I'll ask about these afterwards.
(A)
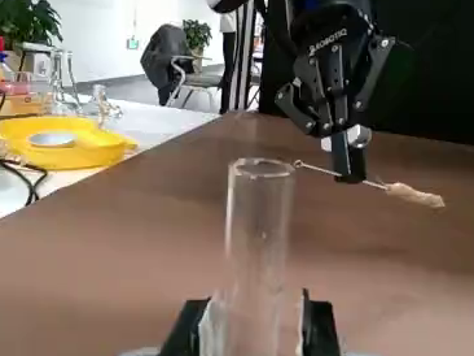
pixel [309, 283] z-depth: 0.445 metres
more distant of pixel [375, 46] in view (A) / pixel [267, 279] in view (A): Pixel [375, 46] in view (A)
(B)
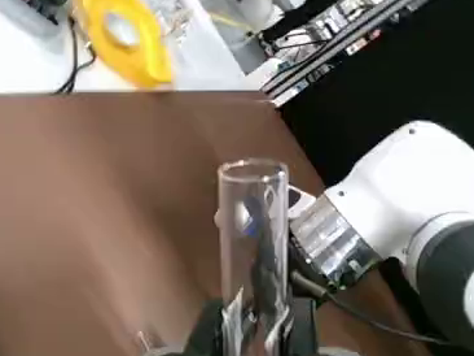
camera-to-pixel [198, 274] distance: 0.663 metres
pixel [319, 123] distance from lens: 1.331 metres
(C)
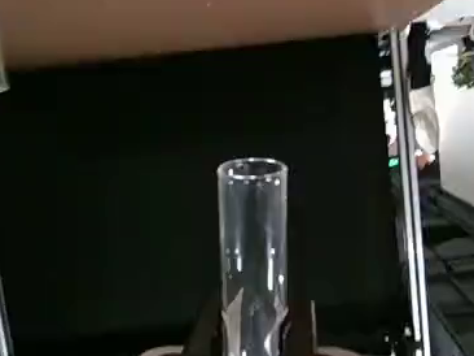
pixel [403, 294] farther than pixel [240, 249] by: 1.201 metres
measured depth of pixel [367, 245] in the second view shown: 0.470 metres
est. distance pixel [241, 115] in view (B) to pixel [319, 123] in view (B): 0.302 metres
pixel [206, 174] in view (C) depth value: 1.355 metres
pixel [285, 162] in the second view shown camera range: 1.178 metres
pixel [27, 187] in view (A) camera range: 0.641 metres
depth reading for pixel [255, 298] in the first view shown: 0.139 metres
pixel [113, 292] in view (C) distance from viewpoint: 1.420 metres
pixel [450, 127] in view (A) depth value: 1.169 metres
